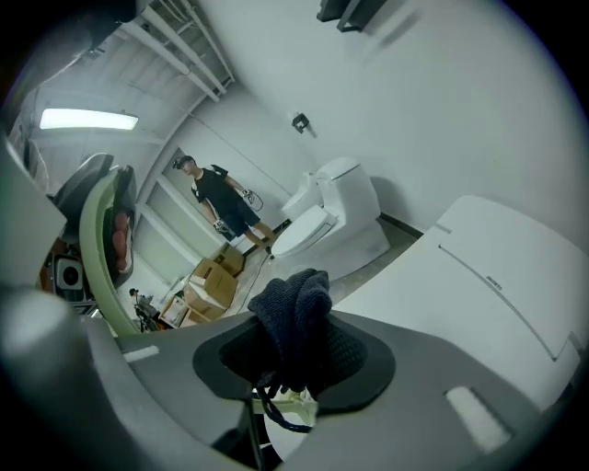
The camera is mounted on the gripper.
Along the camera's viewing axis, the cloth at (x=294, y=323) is 0.084 m out.
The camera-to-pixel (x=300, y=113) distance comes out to 1.021 m.
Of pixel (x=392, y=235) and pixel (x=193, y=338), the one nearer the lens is pixel (x=193, y=338).
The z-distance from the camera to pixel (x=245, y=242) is 2.795 m.
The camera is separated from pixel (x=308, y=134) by 1.284 m.
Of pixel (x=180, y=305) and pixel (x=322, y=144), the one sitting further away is pixel (x=180, y=305).
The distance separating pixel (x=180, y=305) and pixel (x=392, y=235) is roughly 2.537 m.
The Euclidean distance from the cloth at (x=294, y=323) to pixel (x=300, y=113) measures 1.541 m.
